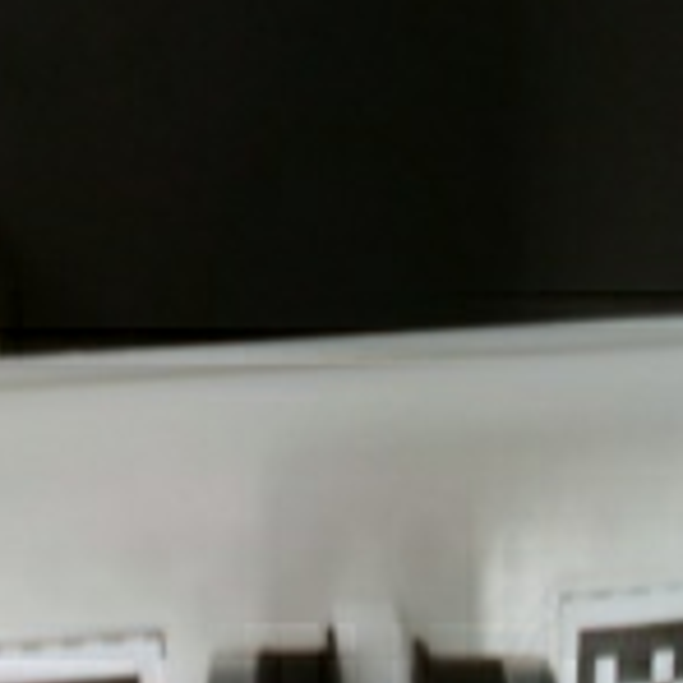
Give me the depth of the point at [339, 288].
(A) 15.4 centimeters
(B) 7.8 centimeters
A
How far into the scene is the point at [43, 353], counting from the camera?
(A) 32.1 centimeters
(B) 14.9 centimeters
B
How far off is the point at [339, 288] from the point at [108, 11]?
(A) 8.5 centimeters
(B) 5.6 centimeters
B
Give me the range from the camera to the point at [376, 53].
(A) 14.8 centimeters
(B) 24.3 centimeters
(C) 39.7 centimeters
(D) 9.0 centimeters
A
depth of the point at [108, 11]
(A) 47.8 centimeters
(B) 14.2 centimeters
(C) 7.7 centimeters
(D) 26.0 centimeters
B
